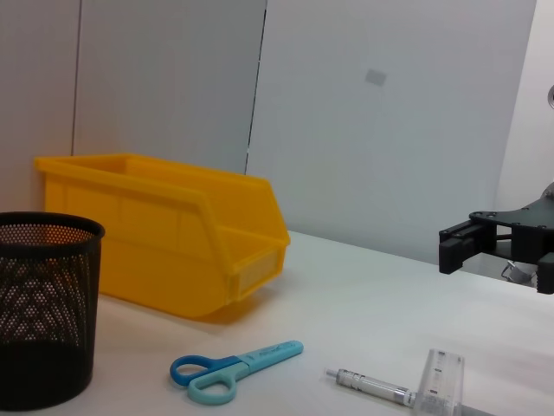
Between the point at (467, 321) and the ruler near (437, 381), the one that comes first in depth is the ruler near (437, 381).
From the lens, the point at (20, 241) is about 36.6 cm away.
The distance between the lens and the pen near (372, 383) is 39.1 cm.
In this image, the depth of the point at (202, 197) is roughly 43.5 cm.
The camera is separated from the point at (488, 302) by 63.7 cm.
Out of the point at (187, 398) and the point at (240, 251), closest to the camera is the point at (187, 398).
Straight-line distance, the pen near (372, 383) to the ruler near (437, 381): 6.8 cm.
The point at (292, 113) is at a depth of 87.7 cm.
